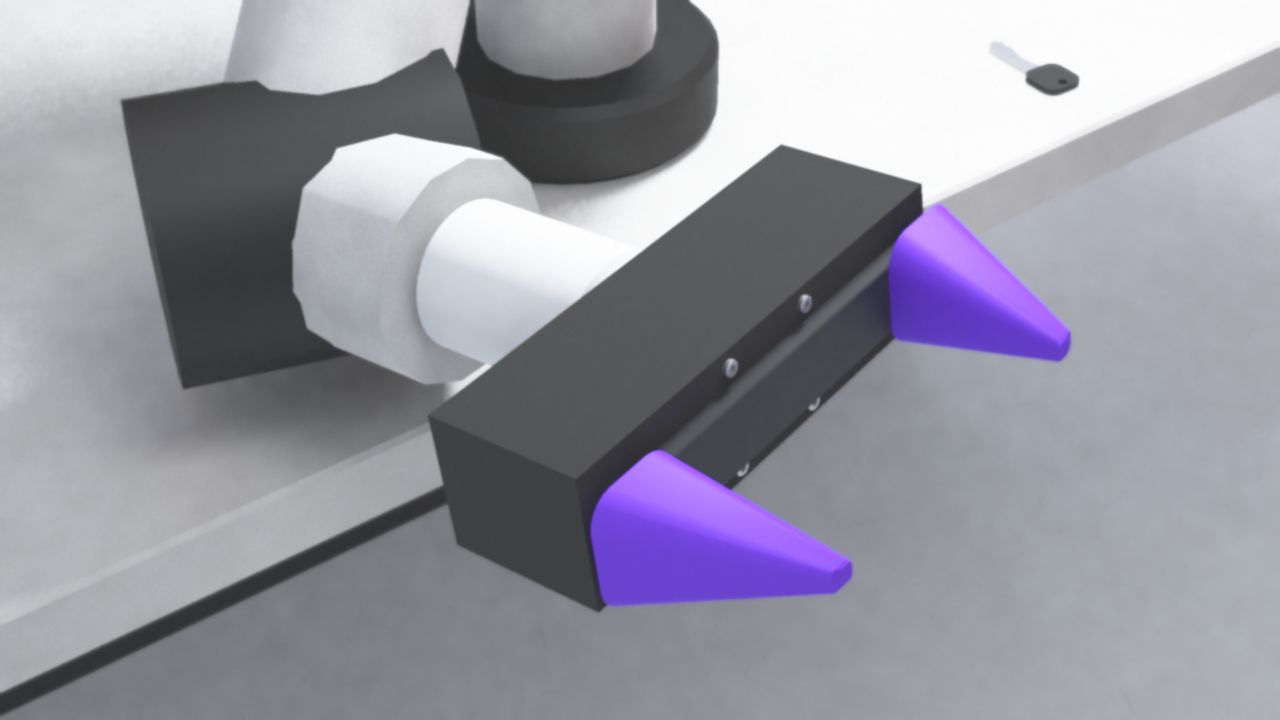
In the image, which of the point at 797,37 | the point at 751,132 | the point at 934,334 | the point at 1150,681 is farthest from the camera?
the point at 1150,681

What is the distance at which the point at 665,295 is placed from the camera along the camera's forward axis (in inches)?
20.94

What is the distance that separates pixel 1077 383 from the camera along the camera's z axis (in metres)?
1.906

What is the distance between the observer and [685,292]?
53.2 centimetres

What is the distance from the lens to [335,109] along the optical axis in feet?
1.969

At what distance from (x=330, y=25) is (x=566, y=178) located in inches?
6.74

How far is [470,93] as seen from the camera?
29.82 inches

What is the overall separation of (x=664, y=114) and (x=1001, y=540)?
1.053m

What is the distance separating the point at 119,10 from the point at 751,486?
3.301ft

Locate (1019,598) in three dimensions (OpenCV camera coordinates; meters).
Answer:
(0.327, 0.205, 1.676)

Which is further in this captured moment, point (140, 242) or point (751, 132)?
point (751, 132)

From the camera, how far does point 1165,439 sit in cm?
183.9

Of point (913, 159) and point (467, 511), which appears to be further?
point (913, 159)

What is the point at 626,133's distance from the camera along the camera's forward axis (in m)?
0.756

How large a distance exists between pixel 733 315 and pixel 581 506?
0.248ft

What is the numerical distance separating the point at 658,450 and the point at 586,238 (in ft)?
0.295

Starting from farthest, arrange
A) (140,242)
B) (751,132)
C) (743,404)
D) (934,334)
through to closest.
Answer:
(751,132)
(140,242)
(934,334)
(743,404)

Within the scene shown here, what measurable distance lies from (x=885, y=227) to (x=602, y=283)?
0.273 feet

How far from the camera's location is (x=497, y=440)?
488 millimetres

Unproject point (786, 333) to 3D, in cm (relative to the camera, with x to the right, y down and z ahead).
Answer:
(4.0, -0.7, 52.9)

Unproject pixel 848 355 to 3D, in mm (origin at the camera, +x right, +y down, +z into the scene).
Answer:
(59, -1, 547)

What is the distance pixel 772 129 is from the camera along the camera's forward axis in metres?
0.800
